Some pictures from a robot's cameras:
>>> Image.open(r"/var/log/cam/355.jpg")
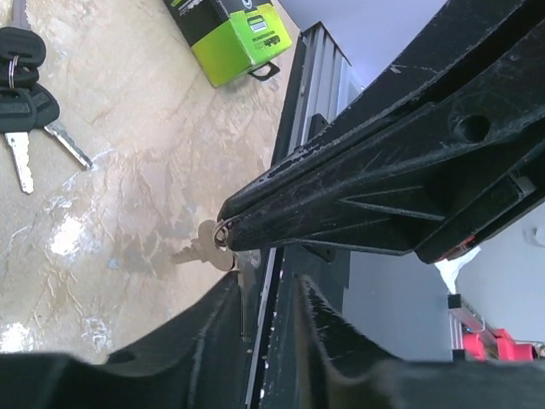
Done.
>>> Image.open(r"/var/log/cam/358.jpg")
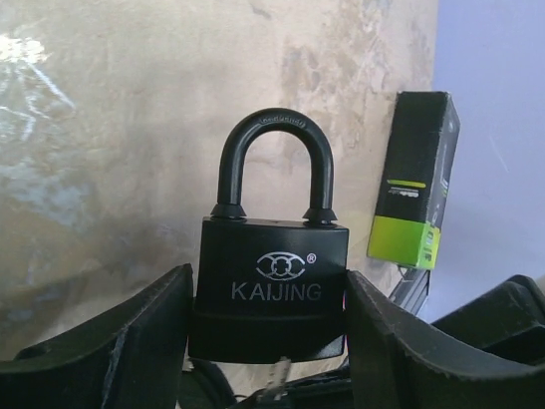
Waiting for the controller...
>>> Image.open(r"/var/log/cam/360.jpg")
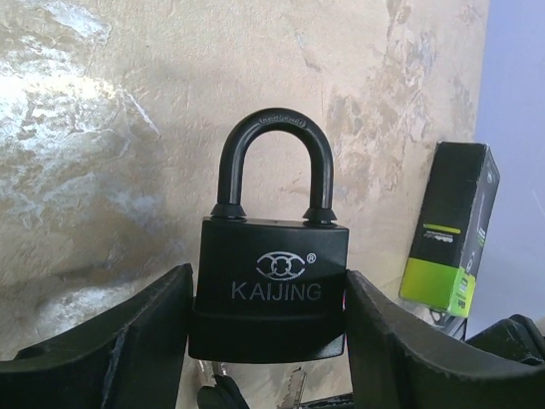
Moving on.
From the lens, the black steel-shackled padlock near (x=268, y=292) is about 0.130 m away.
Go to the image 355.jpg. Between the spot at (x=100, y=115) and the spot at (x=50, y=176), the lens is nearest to the spot at (x=50, y=176).
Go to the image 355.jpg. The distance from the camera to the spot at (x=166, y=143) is 0.330 m.
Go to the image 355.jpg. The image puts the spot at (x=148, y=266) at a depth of 0.287 m.
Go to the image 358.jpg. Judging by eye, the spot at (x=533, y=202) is 0.560 m from the camera.
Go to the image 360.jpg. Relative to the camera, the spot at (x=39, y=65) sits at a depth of 0.134 m.
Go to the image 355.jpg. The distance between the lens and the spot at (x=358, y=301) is 0.494 m.
